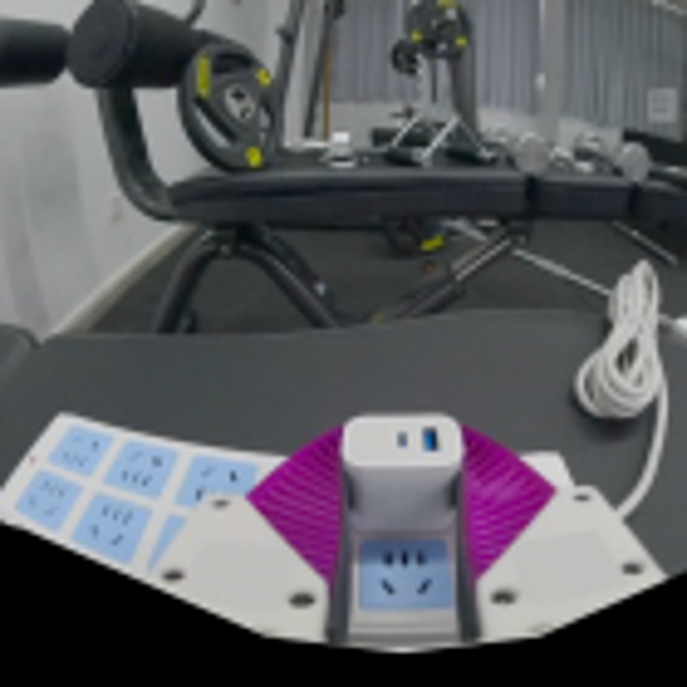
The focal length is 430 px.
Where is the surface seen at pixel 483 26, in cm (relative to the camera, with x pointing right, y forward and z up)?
(132.8, 325.3, 311.8)

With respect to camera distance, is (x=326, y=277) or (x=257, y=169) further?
(x=326, y=277)

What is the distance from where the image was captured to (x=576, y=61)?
3260mm

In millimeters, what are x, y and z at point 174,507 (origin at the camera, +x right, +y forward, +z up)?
(-82, 183, -82)

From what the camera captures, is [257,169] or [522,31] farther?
[522,31]

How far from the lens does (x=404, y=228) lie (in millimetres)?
1870

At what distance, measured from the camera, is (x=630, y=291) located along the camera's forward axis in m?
0.320

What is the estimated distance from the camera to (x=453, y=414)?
11.03 inches

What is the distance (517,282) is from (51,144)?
183.8 centimetres

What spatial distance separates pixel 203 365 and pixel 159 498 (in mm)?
154

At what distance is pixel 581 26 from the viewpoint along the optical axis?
303.8cm

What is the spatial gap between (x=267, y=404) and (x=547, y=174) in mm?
687

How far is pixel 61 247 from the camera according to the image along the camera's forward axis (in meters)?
1.139

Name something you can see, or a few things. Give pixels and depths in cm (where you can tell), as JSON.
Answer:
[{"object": "dark table", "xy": [296, 365], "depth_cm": 32.9}, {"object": "black weight bench", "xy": [321, 208], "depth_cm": 68.4}, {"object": "white cable", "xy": [620, 345]}, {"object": "empty blue socket", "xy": [404, 581], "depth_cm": 15.3}, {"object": "small white charger", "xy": [404, 463], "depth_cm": 14.0}, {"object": "white power strip", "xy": [125, 488], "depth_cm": 18.8}]

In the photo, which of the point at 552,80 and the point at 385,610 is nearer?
the point at 385,610

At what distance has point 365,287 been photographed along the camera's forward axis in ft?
5.532

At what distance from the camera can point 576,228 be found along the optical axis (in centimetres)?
246.1

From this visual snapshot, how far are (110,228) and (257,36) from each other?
2.313 m
